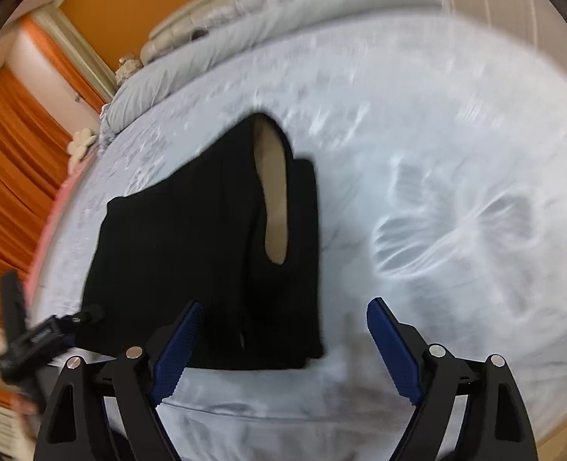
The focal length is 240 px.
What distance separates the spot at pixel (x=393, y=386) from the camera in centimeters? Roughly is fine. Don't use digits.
ten centimetres

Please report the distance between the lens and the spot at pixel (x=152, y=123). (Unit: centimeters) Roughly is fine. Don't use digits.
sixty-seven centimetres

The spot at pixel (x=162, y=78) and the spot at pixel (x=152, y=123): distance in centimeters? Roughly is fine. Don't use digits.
thirty-eight centimetres

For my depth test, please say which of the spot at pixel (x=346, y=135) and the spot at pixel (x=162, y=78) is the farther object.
the spot at pixel (x=162, y=78)

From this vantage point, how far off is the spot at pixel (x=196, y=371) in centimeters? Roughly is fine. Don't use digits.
sixteen centimetres

